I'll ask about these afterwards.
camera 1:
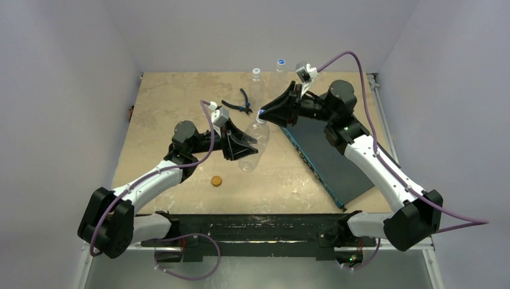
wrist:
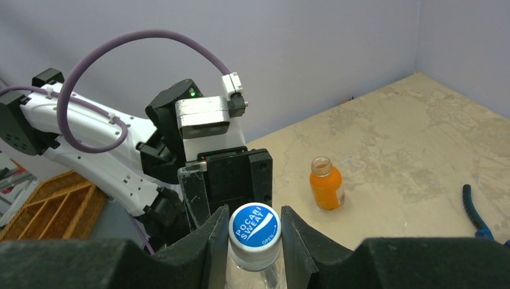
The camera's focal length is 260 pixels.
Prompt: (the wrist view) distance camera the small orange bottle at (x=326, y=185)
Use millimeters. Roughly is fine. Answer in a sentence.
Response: Seen from the camera, the small orange bottle at (x=326, y=185) lies at a depth of 501 mm.

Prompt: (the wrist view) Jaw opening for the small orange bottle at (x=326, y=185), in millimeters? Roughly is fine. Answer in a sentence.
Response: Edge to edge, the small orange bottle at (x=326, y=185) spans 60 mm.

